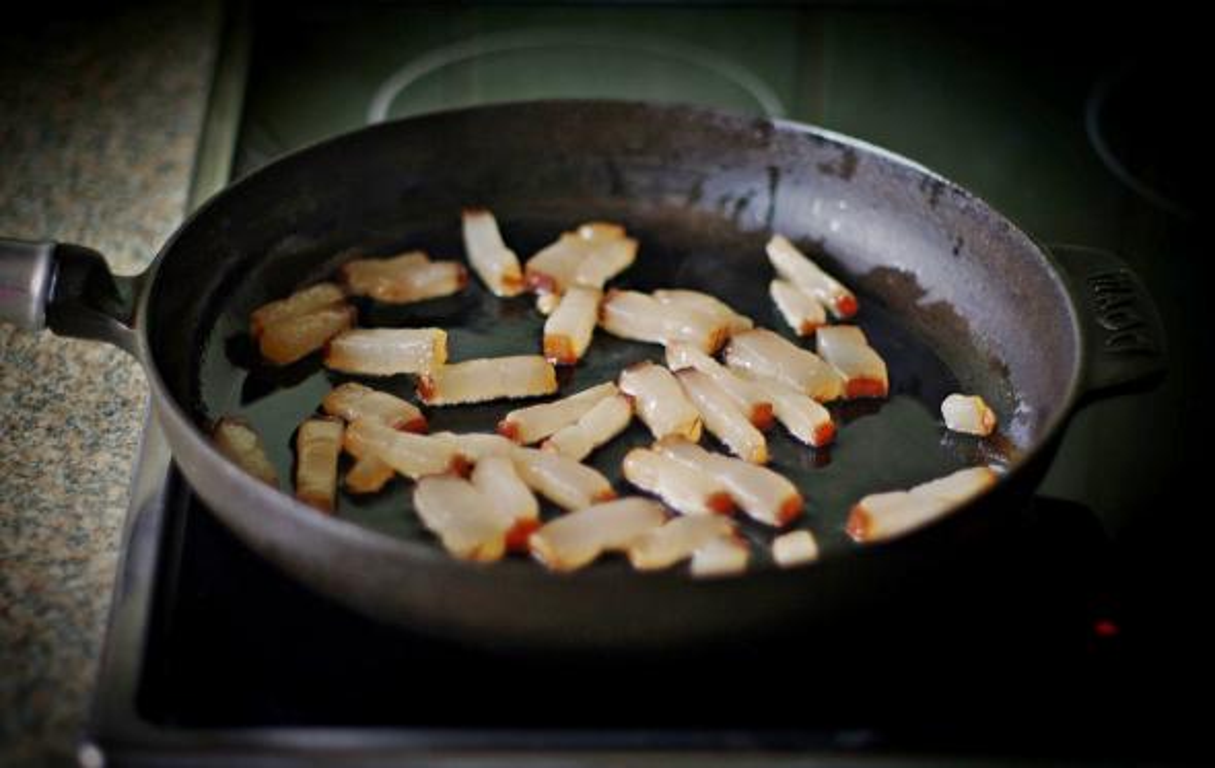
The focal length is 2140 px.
**Question:** Length of the sliced pork fat piece seen at (742, 482) (mm)? Just the number.
**Answer:** 48

**Question:** how long is the thing, the stove burner ring seen at (573, 42)
Measure in mm. Just the number.
**Answer:** 168

**Question:** Depth of the sliced pork fat piece seen at (742, 482) from the viewer (mm)? Just the number.
**Answer:** 659

